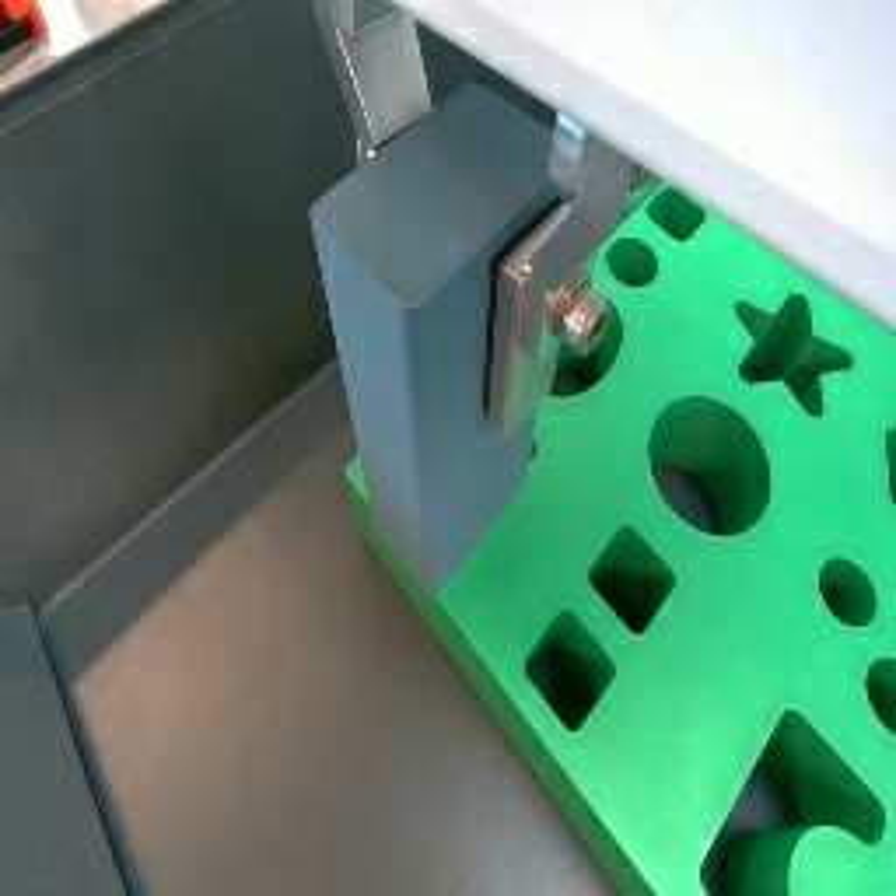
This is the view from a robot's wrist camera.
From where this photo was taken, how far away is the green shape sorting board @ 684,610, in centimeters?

21.5 cm

